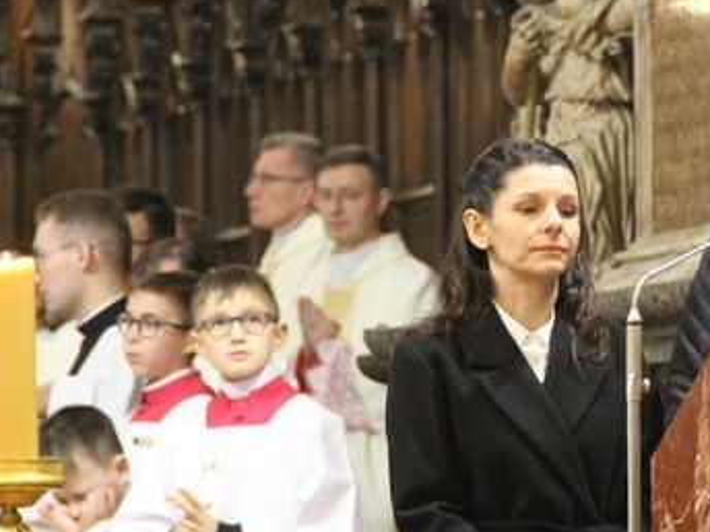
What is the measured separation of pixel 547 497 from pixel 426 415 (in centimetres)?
24

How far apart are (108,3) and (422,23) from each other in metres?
3.40

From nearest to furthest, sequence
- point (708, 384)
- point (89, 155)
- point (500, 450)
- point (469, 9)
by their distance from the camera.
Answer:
point (708, 384) < point (500, 450) < point (469, 9) < point (89, 155)

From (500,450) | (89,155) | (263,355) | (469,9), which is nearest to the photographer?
(500,450)

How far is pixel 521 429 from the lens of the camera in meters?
6.46

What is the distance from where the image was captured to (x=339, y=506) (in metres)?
9.88

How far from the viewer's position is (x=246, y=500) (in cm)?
986

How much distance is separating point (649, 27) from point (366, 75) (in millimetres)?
6659

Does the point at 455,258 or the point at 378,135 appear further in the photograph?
the point at 378,135

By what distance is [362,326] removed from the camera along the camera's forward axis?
13.9 m

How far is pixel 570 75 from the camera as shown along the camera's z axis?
40.1 ft

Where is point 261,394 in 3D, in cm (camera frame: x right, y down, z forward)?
(-24, 32, 1002)

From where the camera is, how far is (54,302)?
1295cm

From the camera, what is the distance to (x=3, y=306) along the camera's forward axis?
6421 mm

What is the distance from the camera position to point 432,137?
687 inches

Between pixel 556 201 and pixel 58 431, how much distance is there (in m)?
4.74

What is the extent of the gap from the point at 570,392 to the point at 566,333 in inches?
5.3

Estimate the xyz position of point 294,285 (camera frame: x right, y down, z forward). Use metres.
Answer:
(-0.22, 0.07, 14.72)

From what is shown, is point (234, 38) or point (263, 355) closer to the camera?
point (263, 355)

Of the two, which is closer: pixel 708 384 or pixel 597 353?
pixel 708 384

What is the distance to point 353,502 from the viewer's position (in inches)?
391

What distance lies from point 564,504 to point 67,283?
651 cm

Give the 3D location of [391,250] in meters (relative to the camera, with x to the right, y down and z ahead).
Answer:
(0.13, -0.05, 14.03)
